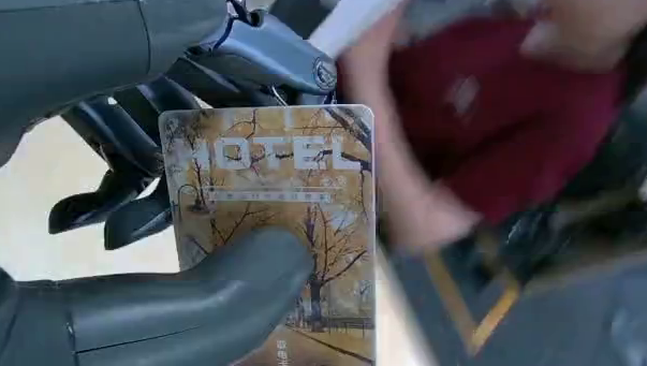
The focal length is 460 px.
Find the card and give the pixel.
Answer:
[341, 252]

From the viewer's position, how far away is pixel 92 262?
0.370 m

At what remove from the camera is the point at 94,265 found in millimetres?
370

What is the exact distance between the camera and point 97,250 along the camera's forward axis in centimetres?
37.6

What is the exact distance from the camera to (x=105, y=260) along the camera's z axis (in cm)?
37.8
